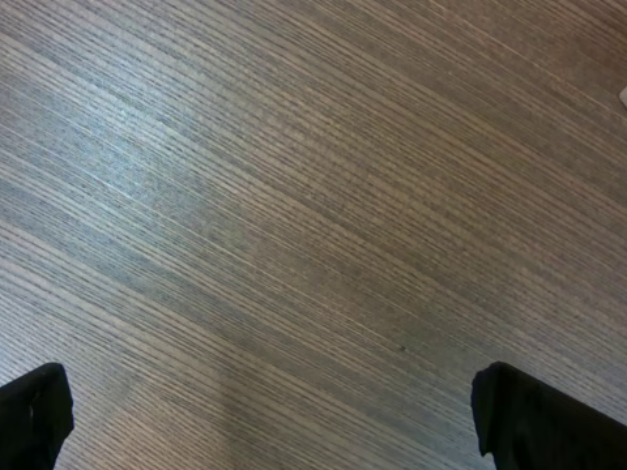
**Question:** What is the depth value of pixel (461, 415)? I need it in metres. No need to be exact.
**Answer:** About 0.20 metres.

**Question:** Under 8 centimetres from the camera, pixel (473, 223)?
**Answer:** No.

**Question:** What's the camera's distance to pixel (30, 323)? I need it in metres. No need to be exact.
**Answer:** About 0.18 metres.

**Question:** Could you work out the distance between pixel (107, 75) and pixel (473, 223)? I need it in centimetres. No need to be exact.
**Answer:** About 18 centimetres.

